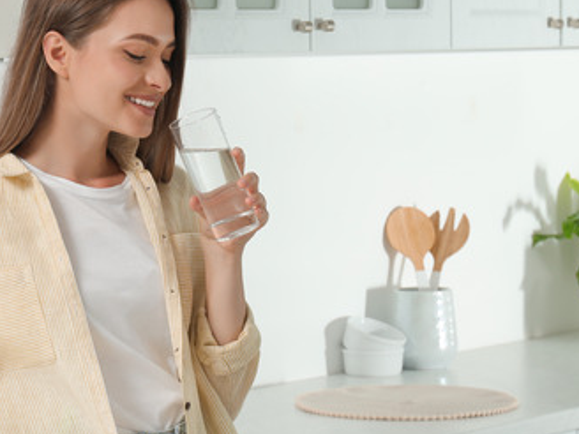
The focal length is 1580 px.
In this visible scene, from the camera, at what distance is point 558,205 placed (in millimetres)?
3945

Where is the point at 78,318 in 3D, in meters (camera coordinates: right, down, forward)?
(-0.23, 0.11, 1.70)

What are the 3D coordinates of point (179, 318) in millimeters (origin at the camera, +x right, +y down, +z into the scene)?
(-123, 113, 1749)

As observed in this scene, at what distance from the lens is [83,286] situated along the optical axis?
174 cm

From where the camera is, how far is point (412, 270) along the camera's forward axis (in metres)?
3.56

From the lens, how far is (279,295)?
128 inches

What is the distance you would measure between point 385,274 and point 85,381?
1.85 m

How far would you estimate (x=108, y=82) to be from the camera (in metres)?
1.72

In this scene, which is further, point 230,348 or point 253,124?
point 253,124

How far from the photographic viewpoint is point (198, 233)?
72.2 inches

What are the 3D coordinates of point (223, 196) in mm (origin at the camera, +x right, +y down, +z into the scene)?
(-70, -22, 1679)

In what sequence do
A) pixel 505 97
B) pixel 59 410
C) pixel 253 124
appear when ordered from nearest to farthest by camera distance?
pixel 59 410 < pixel 253 124 < pixel 505 97

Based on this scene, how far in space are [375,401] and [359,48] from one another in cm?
65

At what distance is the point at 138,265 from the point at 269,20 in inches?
38.9

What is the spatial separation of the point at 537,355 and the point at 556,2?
802 millimetres

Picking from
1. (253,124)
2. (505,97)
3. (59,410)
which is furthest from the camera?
(505,97)

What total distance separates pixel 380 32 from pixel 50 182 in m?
1.25

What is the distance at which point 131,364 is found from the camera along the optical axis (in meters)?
1.75

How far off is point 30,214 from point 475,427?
1.21 meters

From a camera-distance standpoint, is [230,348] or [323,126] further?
[323,126]

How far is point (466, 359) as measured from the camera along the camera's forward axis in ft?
11.6

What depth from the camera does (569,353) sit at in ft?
11.9

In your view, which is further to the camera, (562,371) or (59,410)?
(562,371)
